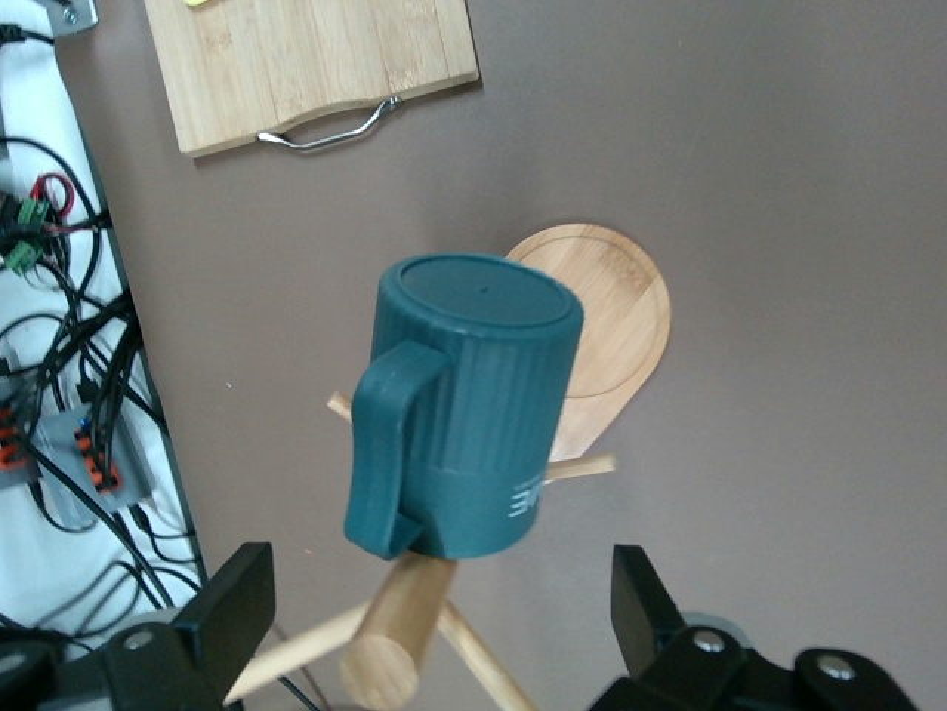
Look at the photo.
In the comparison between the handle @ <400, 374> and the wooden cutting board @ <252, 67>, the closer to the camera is the handle.
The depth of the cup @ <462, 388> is 18.7 cm.
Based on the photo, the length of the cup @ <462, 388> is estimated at 12.1 cm.
